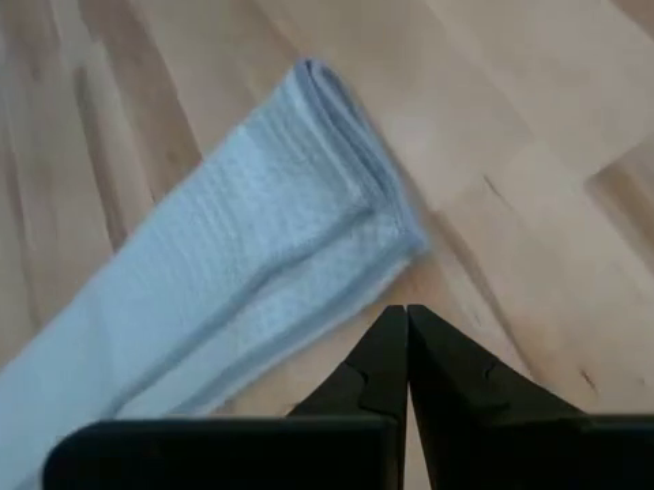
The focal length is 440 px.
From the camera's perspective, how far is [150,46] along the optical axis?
11.76 inches

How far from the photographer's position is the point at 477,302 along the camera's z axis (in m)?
0.147

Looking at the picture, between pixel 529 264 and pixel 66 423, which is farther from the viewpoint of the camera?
pixel 66 423

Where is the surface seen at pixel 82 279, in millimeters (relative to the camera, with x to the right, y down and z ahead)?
(-153, 22, 295)

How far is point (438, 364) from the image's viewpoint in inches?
2.90

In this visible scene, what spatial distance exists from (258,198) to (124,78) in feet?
0.575

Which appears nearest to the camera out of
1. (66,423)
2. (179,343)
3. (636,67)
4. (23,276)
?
(636,67)

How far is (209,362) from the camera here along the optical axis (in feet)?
0.663

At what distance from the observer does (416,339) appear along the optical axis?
8.5cm

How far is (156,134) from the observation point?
0.908 ft

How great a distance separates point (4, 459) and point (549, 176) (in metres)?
0.313

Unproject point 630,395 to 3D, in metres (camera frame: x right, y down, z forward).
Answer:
(0.085, 0.042, 0.117)

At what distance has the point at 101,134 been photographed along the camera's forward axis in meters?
0.314

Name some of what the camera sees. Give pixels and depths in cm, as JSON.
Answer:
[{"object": "towel", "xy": [226, 272], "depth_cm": 20.6}]

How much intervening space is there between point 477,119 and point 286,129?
77mm

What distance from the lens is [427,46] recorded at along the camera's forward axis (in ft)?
0.578

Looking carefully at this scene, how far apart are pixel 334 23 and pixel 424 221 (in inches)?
4.30

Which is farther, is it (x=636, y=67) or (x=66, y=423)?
(x=66, y=423)
